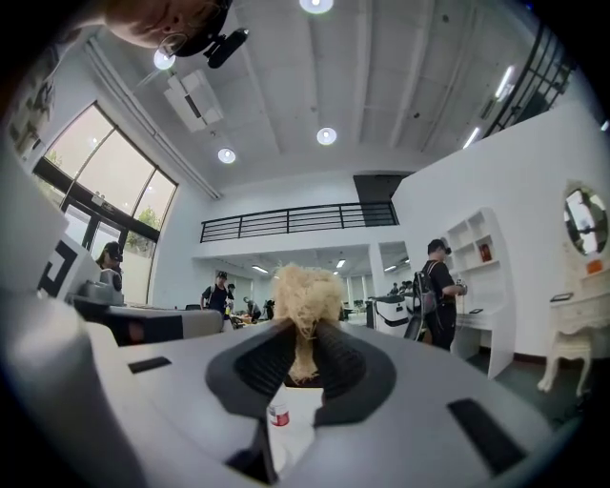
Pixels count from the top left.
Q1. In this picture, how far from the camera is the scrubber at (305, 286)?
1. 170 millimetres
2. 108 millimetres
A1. 2

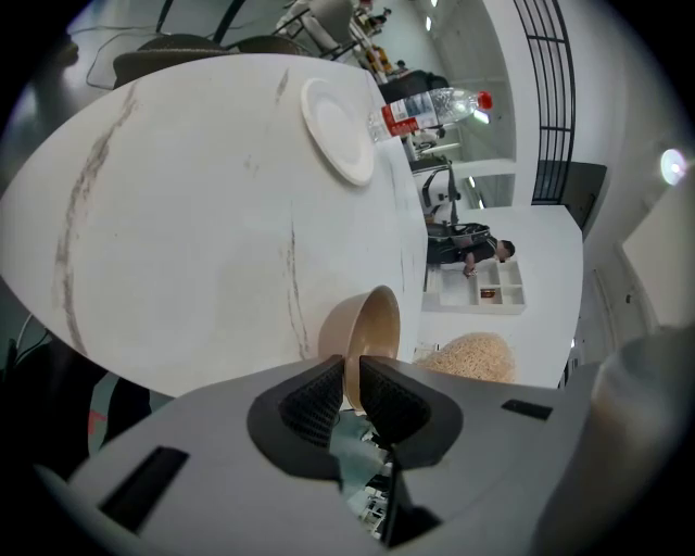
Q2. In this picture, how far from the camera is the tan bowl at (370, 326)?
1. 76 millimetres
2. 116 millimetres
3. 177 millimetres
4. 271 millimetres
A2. 3

